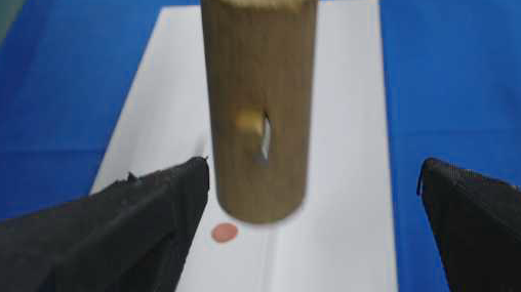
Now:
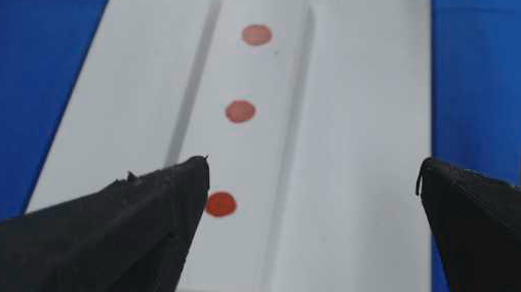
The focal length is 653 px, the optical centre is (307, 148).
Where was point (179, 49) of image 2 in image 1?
hidden
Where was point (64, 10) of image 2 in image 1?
[67, 161]
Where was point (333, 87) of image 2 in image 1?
[306, 208]
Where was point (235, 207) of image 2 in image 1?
out of view
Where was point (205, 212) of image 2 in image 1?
out of view
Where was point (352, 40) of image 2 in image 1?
[320, 167]
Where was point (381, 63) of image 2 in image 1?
[346, 184]
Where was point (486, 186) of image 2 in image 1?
on the gripper
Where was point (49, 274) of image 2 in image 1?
on the gripper
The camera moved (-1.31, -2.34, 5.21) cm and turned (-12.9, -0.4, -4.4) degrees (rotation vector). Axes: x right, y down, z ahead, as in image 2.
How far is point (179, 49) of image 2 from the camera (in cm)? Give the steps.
Match in image 1: hidden, so can't triangulate
Depth by eye ≈ 42.7 cm
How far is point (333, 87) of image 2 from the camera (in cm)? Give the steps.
Match in image 1: (306, 208)
Lens distortion: small
Without the rotation = (306, 208) rotated by (12.9, 0.4, 4.4) degrees = (312, 60)
Parallax in y = 60 − 87 = -27 px
Pixels from centre = 60 − 148 = -88 px
Depth = (focal length × move down − pixels from centre × move ahead) ÷ parallax = (653 × (-2.34) − (-88) × 5.21) ÷ (-27) = (-1528.02 − (-458.48)) ÷ (-27) = -1069.54 ÷ (-27) = 39.6 cm
